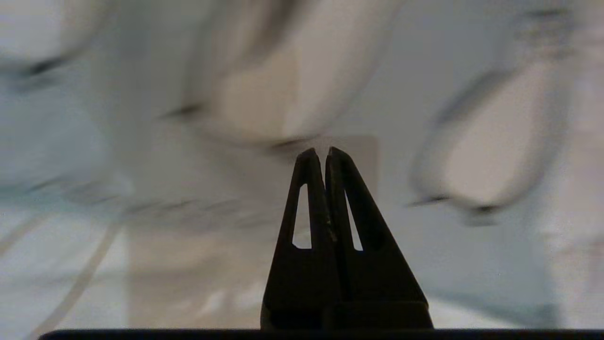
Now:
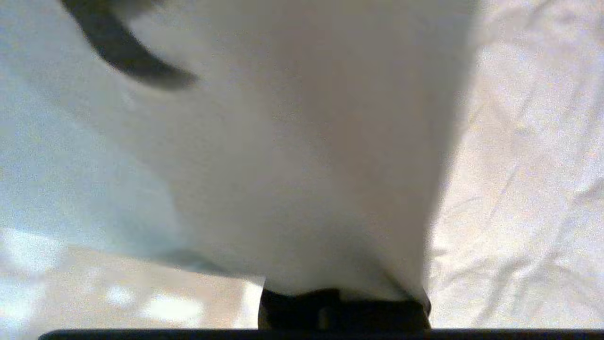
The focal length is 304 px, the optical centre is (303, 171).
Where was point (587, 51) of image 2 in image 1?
out of view
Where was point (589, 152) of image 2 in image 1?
out of view
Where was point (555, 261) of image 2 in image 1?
out of view
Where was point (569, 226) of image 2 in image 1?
out of view
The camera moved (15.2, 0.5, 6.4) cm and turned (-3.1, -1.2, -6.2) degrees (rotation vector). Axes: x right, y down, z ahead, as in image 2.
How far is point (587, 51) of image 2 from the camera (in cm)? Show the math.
In image 1: out of view, so can't triangulate
Estimated depth ~ 34.1 cm
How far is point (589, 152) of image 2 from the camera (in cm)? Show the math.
In image 1: out of view, so can't triangulate
Estimated depth ~ 31.7 cm
